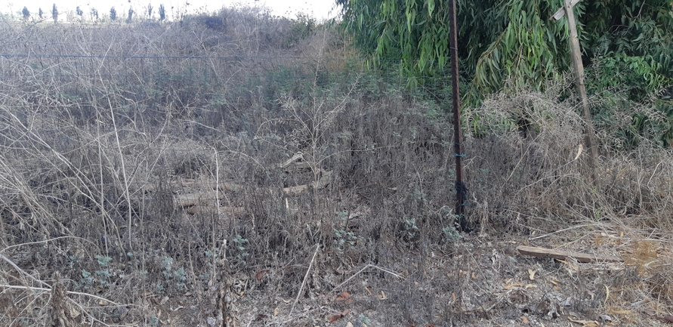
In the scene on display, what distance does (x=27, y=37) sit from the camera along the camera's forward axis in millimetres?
5617

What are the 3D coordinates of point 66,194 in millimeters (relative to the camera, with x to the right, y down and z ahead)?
(-2247, 258, 3973)

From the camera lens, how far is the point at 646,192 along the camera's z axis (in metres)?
4.41

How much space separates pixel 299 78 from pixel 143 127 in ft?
9.40

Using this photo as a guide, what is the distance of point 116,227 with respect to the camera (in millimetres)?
3453

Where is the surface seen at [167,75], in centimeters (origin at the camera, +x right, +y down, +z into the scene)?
(-231, -120, 650)

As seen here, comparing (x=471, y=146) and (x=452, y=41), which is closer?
(x=452, y=41)

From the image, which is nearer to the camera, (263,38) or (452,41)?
(452,41)

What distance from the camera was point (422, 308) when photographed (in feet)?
10.2

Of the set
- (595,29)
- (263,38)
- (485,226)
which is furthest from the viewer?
(263,38)

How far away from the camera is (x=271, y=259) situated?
3.69 metres

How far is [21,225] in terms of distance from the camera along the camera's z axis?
3500 millimetres

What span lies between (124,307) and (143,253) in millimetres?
391

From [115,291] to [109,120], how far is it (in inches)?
103

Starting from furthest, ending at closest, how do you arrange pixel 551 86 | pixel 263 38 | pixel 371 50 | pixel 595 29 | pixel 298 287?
1. pixel 263 38
2. pixel 371 50
3. pixel 595 29
4. pixel 551 86
5. pixel 298 287

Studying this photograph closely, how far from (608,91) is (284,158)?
11.7ft

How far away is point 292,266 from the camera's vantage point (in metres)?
3.51

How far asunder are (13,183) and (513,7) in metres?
5.10

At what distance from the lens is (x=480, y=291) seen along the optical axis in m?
3.39

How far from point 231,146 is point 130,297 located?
2088mm

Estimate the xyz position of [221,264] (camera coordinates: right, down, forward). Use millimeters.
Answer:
(-628, 554, 2607)

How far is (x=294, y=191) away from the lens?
14.3 feet

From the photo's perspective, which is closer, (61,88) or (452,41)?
(452,41)
